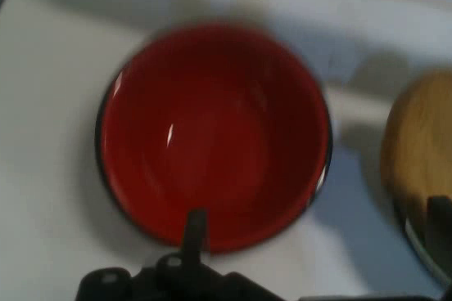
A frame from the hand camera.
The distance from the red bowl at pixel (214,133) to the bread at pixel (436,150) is 155 mm.
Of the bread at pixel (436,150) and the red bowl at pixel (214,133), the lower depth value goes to the bread.
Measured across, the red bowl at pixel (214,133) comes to 158 mm.
